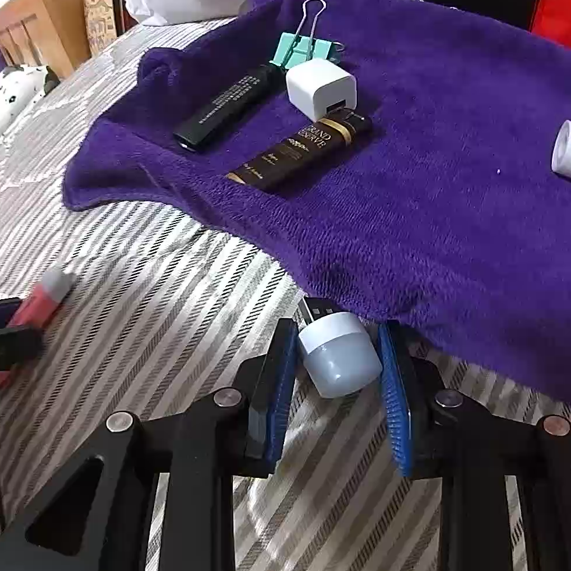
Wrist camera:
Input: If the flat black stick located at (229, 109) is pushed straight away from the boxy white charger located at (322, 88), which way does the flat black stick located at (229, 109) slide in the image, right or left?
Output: Left.
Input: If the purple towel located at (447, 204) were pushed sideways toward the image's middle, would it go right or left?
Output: Left.
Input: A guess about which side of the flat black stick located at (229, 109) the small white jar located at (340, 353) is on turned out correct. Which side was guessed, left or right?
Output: Right.
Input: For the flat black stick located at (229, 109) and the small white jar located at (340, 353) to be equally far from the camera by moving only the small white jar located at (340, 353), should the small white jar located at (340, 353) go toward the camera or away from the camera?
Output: Away from the camera.
